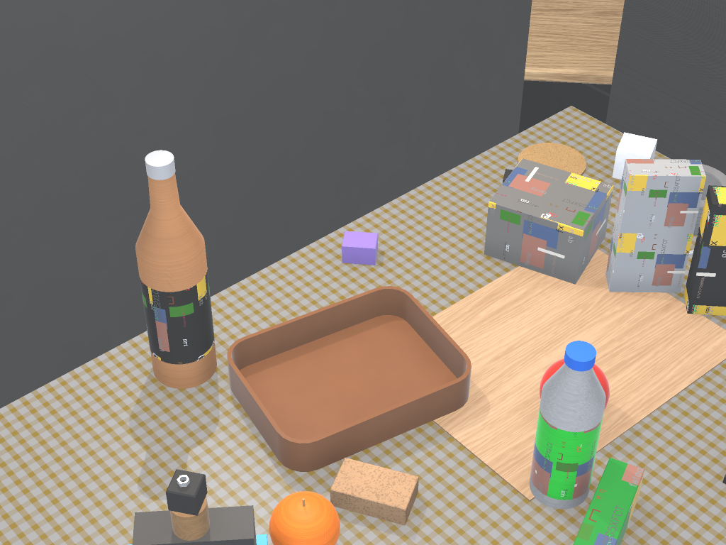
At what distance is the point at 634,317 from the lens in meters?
1.54

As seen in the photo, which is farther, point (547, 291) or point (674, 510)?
point (547, 291)

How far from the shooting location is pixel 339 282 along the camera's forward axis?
1.59m

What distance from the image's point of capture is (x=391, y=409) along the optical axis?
135.3 centimetres

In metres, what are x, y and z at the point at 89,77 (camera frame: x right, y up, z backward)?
(-0.314, 0.224, -1.411)

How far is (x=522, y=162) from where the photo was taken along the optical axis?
1.64 meters

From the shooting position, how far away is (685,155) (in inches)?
76.41

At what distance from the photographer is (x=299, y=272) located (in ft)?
5.28

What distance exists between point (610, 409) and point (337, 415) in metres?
0.32

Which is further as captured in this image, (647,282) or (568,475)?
(647,282)

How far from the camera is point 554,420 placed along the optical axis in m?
1.23

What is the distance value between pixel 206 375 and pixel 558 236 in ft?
1.56

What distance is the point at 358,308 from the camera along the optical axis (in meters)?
1.51

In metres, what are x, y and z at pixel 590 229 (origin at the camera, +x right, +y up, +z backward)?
(0.289, 0.055, -1.563)

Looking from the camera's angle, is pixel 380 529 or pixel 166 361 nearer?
pixel 380 529

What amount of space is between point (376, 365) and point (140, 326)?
15.06 inches

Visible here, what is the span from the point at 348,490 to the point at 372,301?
0.29 m
